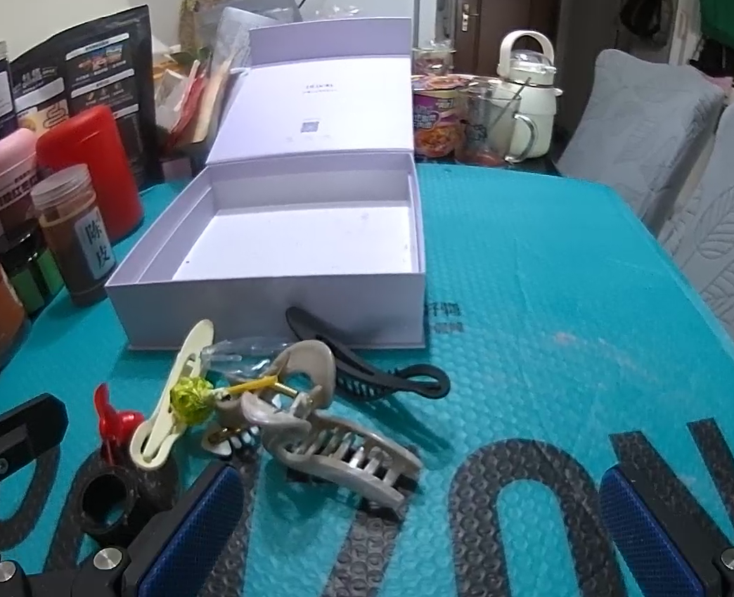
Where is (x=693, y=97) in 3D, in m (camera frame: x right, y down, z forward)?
(0.522, -0.356, 0.512)

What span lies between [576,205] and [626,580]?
0.387 meters

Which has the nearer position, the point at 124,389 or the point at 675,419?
the point at 675,419

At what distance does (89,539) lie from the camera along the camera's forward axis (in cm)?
17.6

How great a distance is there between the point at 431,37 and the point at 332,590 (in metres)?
1.161

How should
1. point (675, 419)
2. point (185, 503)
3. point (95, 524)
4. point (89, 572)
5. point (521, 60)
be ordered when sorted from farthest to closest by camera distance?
point (521, 60) → point (675, 419) → point (95, 524) → point (185, 503) → point (89, 572)

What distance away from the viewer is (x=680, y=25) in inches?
47.41

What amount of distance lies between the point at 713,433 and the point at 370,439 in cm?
21.8

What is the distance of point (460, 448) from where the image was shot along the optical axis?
8.61 inches

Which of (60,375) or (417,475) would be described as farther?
(60,375)

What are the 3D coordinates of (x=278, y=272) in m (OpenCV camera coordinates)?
(-0.074, -0.022, 0.358)

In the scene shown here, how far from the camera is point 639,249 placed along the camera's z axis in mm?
362

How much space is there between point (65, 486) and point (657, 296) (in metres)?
0.463

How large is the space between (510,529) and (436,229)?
0.289 metres

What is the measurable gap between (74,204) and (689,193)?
82.9cm

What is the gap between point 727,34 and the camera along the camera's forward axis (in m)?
1.014

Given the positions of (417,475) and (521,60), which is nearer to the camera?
(417,475)

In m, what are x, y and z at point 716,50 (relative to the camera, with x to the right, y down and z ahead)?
(1.399, -1.112, 1.149)

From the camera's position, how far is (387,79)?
49.4 centimetres

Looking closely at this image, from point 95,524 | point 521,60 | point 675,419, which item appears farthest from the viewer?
point 521,60

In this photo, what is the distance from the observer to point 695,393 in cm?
22.8

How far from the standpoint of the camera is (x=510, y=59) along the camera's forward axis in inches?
20.52

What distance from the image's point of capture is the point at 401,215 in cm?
42.6
